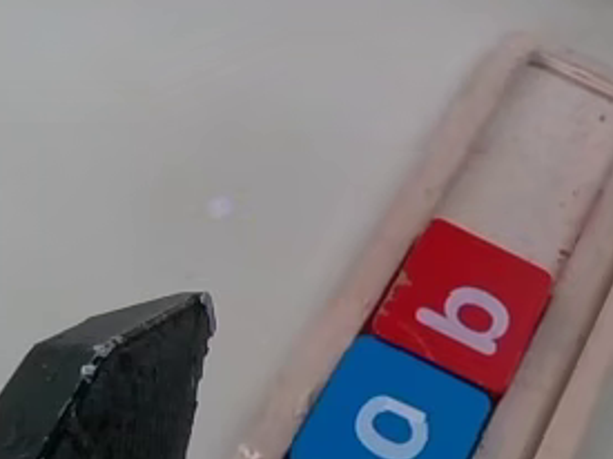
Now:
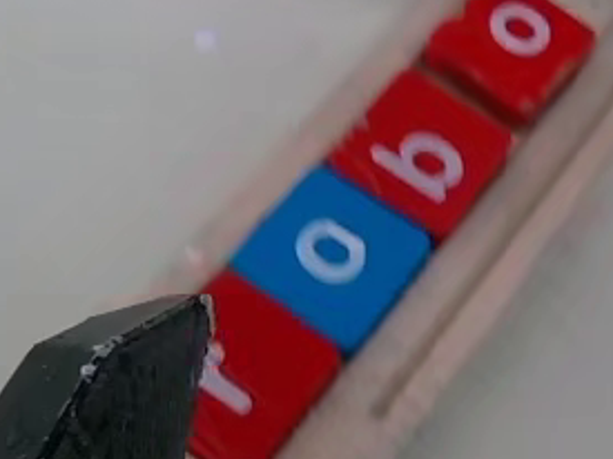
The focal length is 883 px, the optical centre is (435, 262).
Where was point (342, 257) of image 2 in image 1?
[403, 431]
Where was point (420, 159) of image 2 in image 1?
[464, 313]
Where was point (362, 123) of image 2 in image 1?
[399, 279]
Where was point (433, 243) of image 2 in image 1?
[493, 402]
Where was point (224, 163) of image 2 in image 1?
[263, 344]
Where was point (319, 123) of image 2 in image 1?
[353, 285]
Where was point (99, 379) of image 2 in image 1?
on the gripper
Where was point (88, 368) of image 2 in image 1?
on the gripper
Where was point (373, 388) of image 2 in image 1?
out of view
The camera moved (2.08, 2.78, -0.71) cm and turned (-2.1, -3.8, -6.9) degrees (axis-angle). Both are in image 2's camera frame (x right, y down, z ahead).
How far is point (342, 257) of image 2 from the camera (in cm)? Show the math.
In image 1: (403, 431)
Lens distortion: small
Without the rotation = (403, 431) rotated by (2.1, 3.8, 6.9) degrees = (443, 396)
Disparity in y = 396 - 257 = 139 px
Pixels from centre = 396 - 262 = 134 px
Depth = (focal length · move down - pixels from centre · move ahead) / disparity = (883 · 2.78 - 134 · (-0.71)) / 139 = (2454.74 - (-95.14)) / 139 = 2549.88 / 139 = 18.3 cm
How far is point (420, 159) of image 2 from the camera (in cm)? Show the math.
In image 1: (464, 313)
Lens distortion: small
Without the rotation = (464, 313) rotated by (2.1, 3.8, 6.9) degrees = (518, 287)
Disparity in y = 287 - 159 = 128 px
Pixels from centre = 287 - 262 = 25 px
Depth = (focal length · move down - pixels from centre · move ahead) / disparity = (883 · 2.78 - 25 · (-0.71)) / 128 = (2454.74 - (-17.75)) / 128 = 2472.49 / 128 = 19.3 cm
